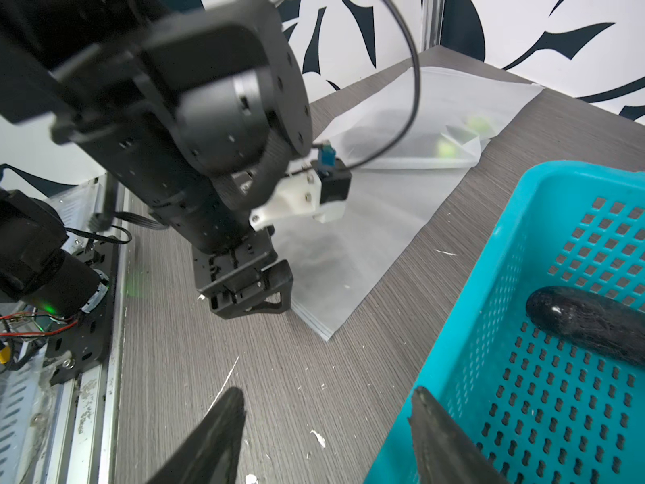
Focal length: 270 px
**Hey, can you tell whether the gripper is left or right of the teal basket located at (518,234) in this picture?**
left

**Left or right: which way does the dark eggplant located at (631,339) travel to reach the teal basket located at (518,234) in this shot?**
left

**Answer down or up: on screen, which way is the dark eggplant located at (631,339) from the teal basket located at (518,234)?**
down

